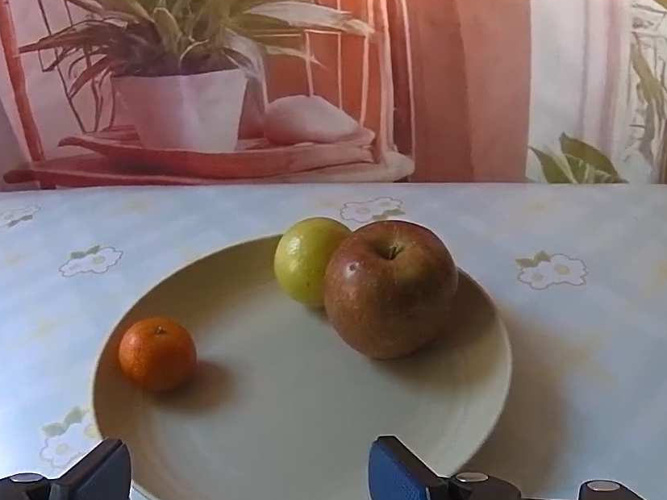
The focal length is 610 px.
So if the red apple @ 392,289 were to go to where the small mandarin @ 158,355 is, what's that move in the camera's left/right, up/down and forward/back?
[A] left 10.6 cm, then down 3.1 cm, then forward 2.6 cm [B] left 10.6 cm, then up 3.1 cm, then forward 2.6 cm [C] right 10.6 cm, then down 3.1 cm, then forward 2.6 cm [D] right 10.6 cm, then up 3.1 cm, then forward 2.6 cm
A
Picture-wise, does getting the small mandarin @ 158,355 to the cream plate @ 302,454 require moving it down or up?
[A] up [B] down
B
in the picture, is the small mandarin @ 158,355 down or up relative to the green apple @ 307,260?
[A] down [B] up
A
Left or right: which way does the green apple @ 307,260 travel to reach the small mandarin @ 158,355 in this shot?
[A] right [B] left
B
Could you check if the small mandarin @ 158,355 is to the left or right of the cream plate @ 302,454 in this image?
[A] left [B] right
A
